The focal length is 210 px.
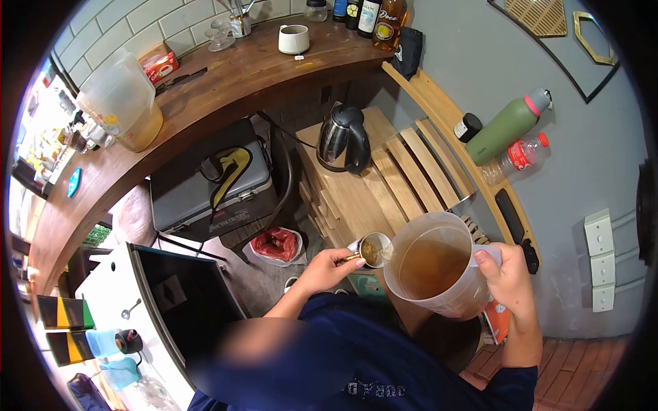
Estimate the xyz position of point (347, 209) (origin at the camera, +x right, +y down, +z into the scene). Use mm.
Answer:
(52, -8, 709)

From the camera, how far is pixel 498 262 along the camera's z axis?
0.690ft

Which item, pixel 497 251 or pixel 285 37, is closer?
pixel 497 251

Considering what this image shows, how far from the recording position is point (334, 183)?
0.728 metres

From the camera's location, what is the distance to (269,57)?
0.462m

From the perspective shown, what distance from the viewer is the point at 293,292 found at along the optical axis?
0.357 m

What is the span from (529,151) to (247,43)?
0.872m

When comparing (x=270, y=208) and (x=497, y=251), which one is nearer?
(x=497, y=251)

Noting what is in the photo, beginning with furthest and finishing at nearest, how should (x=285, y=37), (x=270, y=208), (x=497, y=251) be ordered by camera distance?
1. (x=270, y=208)
2. (x=285, y=37)
3. (x=497, y=251)

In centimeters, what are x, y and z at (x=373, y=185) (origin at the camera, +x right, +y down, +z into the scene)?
(14.6, -9.2, 72.6)

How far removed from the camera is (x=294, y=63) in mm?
464

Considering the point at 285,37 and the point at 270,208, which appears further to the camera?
the point at 270,208

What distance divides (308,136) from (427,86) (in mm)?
467

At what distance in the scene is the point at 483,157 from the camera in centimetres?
41.7

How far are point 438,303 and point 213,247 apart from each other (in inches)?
59.14

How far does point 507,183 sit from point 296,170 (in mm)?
1043

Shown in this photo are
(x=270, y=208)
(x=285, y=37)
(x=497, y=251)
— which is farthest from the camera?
(x=270, y=208)

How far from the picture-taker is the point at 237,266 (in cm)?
135.7

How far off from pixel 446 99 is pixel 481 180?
0.276 metres

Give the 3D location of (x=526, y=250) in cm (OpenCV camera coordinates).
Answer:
(54.0, 10.8, 39.0)

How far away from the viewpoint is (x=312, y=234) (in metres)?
1.468

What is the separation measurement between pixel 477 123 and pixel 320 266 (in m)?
0.525

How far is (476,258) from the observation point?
20.6 cm
